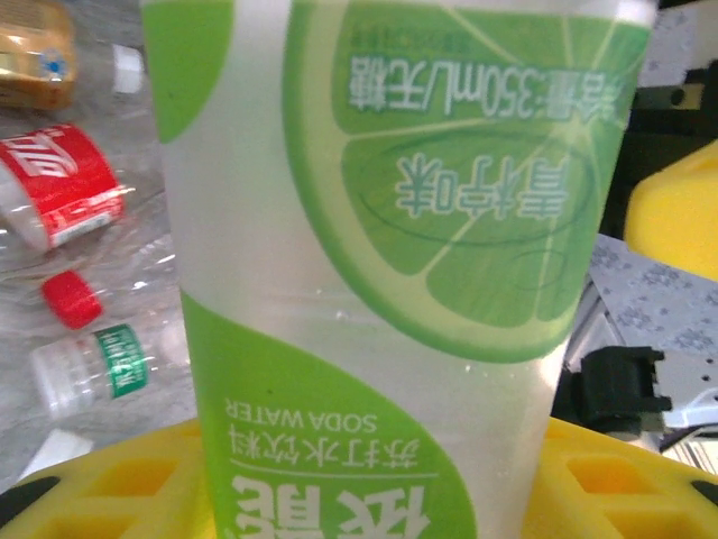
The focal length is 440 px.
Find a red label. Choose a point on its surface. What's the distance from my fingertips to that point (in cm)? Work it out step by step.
Where the fingertips would meet: pixel (370, 435), depth ~ 9.3 cm
Red label: pixel (71, 185), depth ~ 23.6 cm
Ahead = object depth - fingertip depth = 23.6 - 9.3 = 14.3 cm
Right of the fingertips ~ -16.0 cm
Down from the fingertips ~ -8.1 cm
Straight-line distance = sqrt(ahead**2 + right**2 + down**2) = sqrt(14.3**2 + (-16.0)**2 + (-8.1)**2) = 22.9 cm
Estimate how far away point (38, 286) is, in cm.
26.4
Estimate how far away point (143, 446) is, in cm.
7.3
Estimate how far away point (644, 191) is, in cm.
8.8
